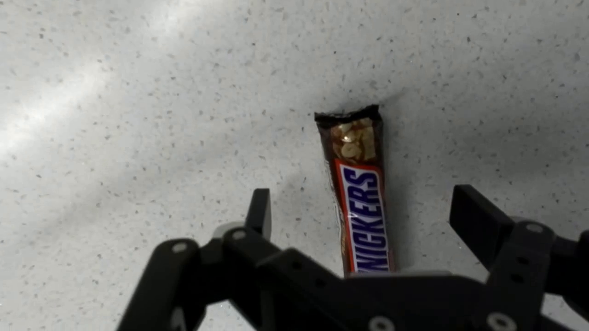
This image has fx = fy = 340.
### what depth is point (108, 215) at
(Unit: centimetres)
approximately 20.8 centimetres

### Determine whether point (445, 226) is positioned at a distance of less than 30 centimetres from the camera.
yes

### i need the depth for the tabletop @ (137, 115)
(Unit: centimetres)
approximately 18.9 centimetres

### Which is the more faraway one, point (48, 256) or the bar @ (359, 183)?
point (48, 256)

